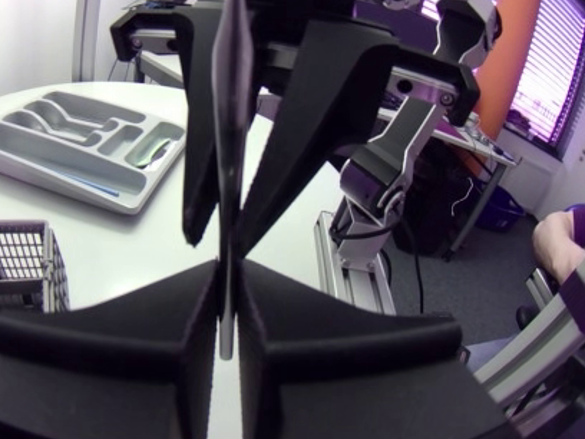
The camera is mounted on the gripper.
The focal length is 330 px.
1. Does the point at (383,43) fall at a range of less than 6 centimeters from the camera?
No.
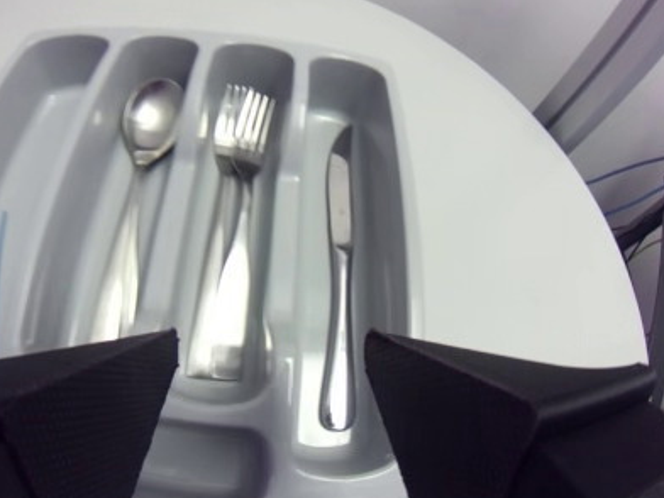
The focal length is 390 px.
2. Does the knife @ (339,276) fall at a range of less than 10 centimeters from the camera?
No.
